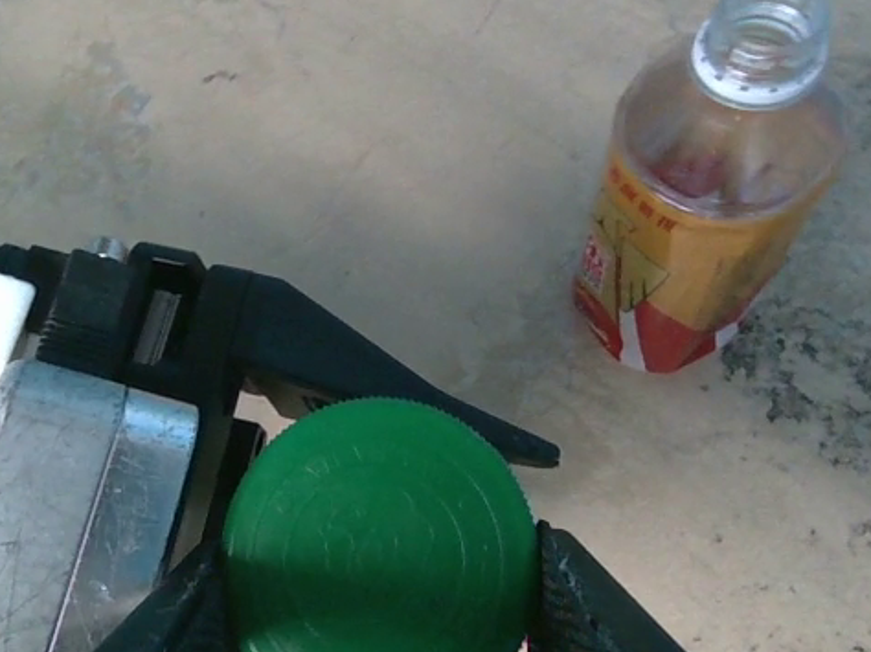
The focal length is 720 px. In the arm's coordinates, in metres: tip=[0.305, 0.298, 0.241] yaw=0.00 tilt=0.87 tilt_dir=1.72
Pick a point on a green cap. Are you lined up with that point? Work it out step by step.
Green cap: pixel (379, 561)
Spot straight below the gripper: (384, 571)
Error right in the image ≈ 0.002 m
Error up in the image ≈ 0.001 m
Image right, in the arm's axes = (cos(yaw), sin(yaw)) = (cos(0.00), sin(0.00)) = (1.000, 0.000)
Image up, in the arm's axes = (-sin(yaw), cos(yaw)) = (0.000, 1.000)
Move = error right × image right + error up × image up = 0.002 × (1.000, 0.000) + 0.001 × (0.000, 1.000) = (0.002, 0.001) m
New position = tip + move = (0.305, 0.298) + (0.002, 0.001) = (0.307, 0.299) m
Length of the move = √(0.002² + 0.001²) = 0.002 m
Lined up (within 0.02 m)? 0.002 < 0.02, so yes
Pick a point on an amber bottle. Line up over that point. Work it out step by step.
Amber bottle: pixel (713, 202)
Spot straight below the gripper: (384, 571)
Error right in the image ≈ 0.078 m
Error up in the image ≈ 0.103 m
Image right, in the arm's axes = (cos(yaw), sin(yaw)) = (cos(0.00), sin(0.00)) = (1.000, 0.000)
Image up, in the arm's axes = (-sin(yaw), cos(yaw)) = (0.000, 1.000)
Move = error right × image right + error up × image up = 0.078 × (1.000, 0.000) + 0.103 × (0.000, 1.000) = (0.078, 0.103) m
New position = tip + move = (0.305, 0.298) + (0.078, 0.103) = (0.383, 0.401) m
Length of the move = √(0.078² + 0.103²) = 0.129 m
Lined up already (within 0.02 m)? 0.129 ≥ 0.02, so no
